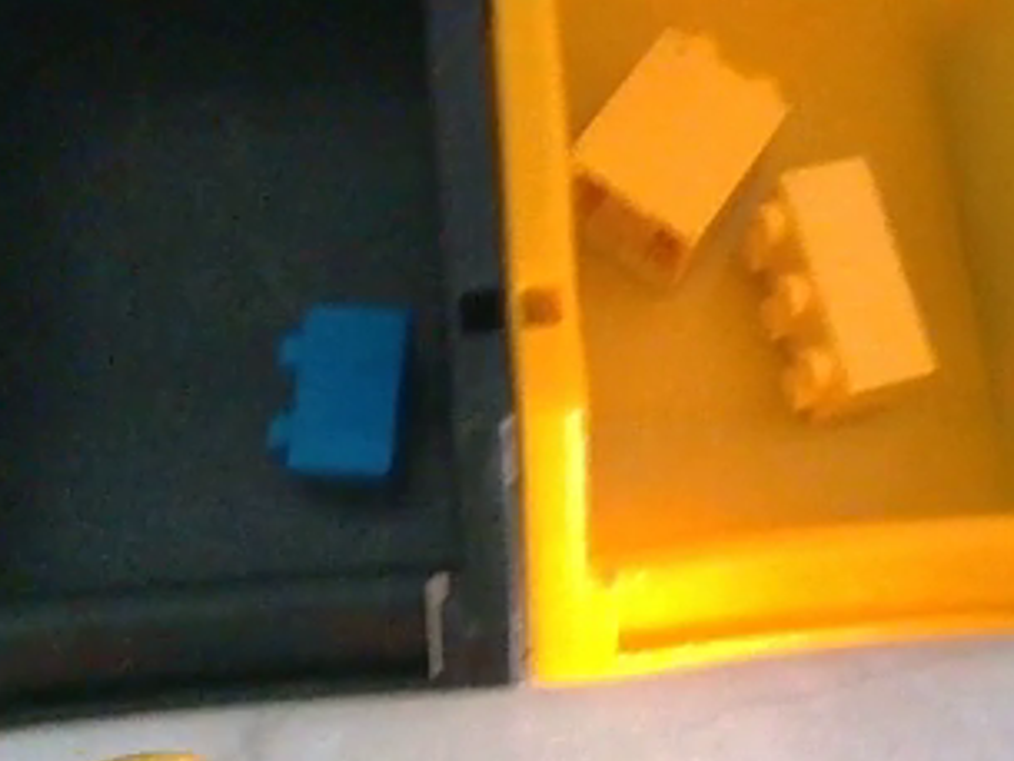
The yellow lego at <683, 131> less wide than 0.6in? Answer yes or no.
No

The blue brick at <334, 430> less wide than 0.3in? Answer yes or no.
No

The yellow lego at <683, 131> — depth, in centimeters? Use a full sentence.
Relative to the camera, the yellow lego at <683, 131> sits at a depth of 27.0cm.

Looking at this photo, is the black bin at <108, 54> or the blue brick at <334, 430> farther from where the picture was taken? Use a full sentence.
Between the black bin at <108, 54> and the blue brick at <334, 430>, the greater distance from the camera belongs to the black bin.

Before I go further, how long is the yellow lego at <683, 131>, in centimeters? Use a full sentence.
The longest visible dimension of the yellow lego at <683, 131> is 4.7cm.

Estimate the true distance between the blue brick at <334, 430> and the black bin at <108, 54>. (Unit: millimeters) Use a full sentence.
A straight line from the blue brick at <334, 430> to the black bin at <108, 54> would be 113mm long.

